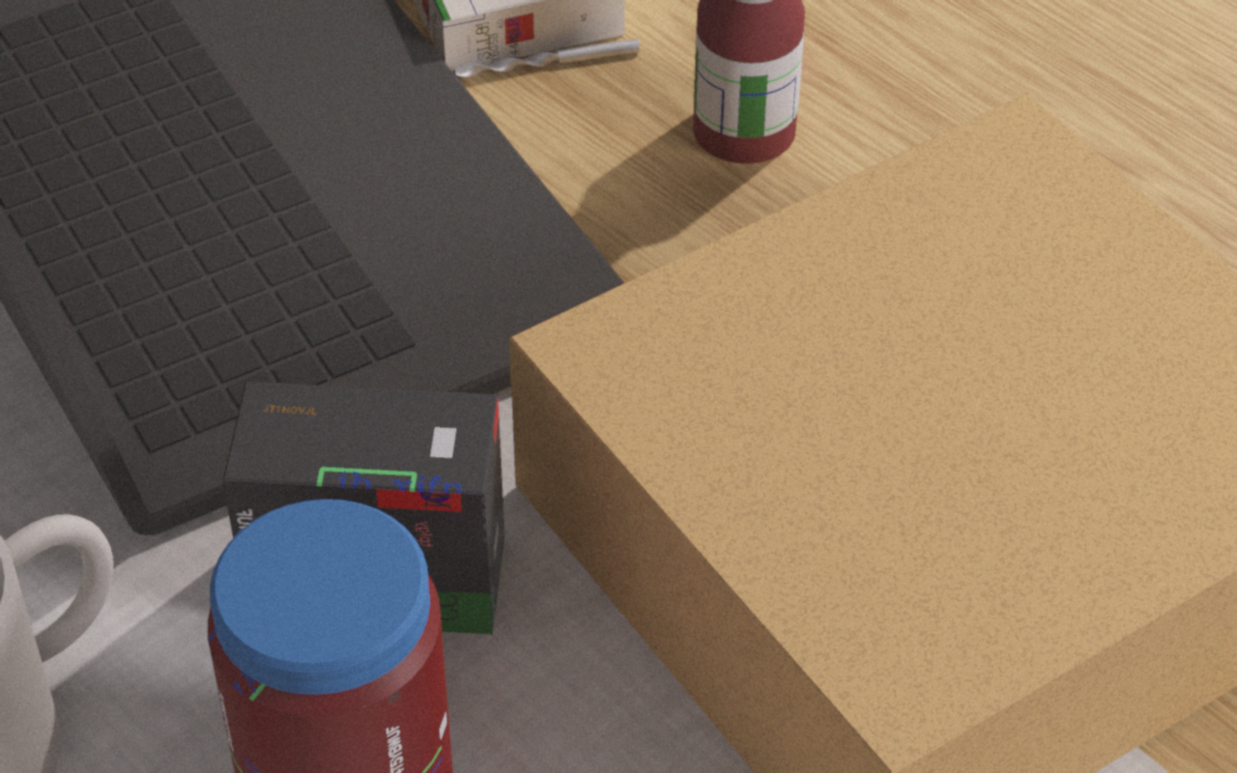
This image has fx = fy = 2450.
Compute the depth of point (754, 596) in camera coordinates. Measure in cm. 78.6cm
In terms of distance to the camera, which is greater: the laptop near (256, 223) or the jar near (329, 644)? The laptop
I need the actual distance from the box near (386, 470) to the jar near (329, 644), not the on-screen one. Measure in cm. 11.3cm
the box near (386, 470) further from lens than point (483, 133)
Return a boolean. False
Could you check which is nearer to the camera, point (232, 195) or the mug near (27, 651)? The mug near (27, 651)
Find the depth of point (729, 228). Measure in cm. 102.1cm
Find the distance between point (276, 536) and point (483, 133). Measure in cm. 33.0cm
